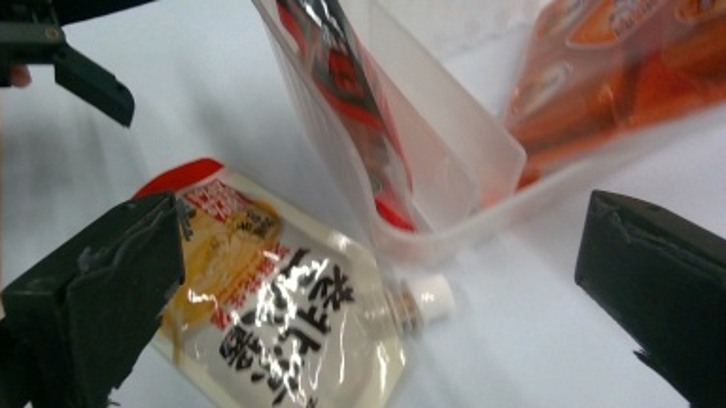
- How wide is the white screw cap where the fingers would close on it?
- 1.5cm wide.
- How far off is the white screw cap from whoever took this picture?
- Roughly 17.4cm.
